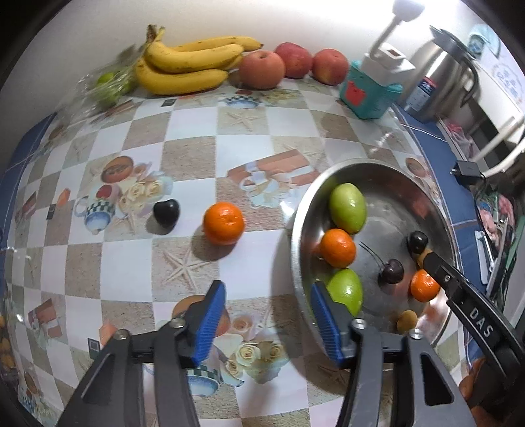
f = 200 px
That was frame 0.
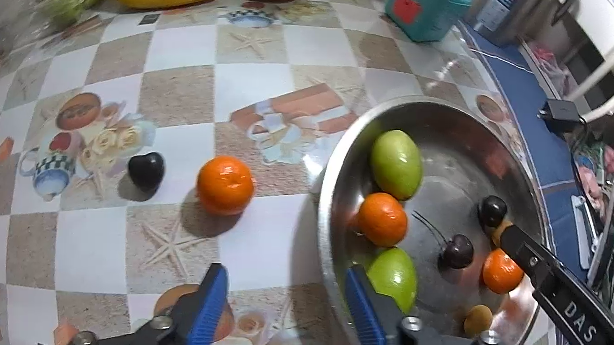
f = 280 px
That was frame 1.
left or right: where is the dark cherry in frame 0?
left
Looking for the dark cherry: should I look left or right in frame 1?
left
